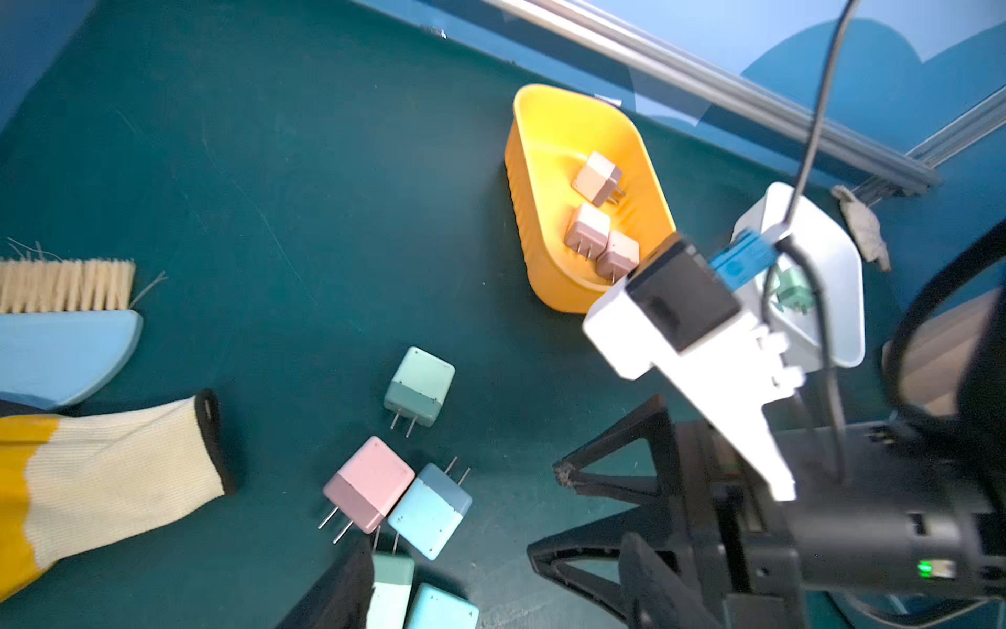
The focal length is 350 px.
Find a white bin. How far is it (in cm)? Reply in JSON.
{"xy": [822, 239], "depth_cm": 50.3}
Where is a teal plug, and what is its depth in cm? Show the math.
Location: (421, 383)
Endpoints: (391, 382), (442, 406)
Apparent size = √((442 - 391)² + (406 - 382)²) = 56 px
Actual size ≈ 4.0 cm
Depth = focal length × actual size / apparent size = 350 × 4.0 / 56 = 25.0 cm
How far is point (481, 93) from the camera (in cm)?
42.3
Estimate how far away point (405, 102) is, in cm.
38.1
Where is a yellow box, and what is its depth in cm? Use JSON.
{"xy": [567, 125], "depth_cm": 42.1}
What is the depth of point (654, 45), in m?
0.493
